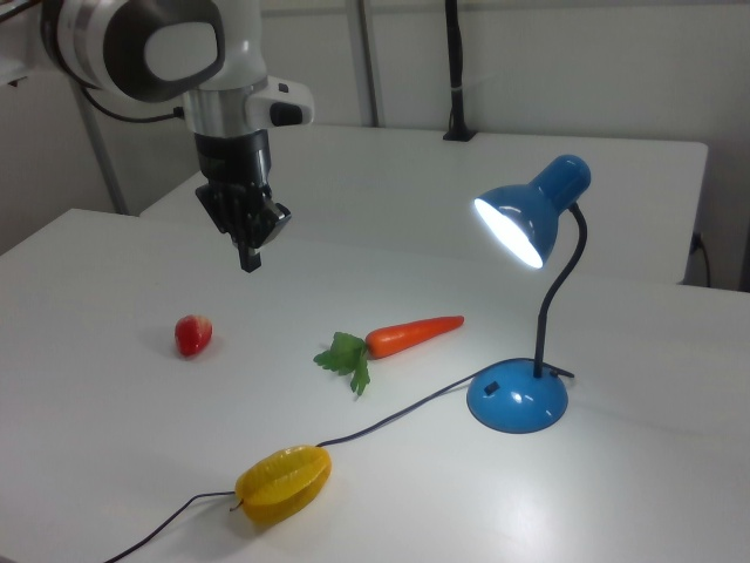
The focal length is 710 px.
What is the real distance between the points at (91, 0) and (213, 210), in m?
0.272
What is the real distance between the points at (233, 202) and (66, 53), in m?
0.220
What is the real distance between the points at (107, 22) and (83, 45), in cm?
3.5
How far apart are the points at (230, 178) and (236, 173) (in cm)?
0.9
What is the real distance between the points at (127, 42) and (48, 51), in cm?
10.9
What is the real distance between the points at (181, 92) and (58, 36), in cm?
11.1
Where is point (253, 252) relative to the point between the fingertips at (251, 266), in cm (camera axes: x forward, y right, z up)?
-2.8, 0.7, 1.5
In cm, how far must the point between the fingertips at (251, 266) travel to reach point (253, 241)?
5.8
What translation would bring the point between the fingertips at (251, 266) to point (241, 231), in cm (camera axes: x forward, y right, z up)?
-4.4, -0.3, 3.8
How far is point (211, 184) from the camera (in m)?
0.789
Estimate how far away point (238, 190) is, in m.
0.764
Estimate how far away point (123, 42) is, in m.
0.571
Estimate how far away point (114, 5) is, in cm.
57.2
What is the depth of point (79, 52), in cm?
59.8
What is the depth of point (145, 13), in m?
0.573
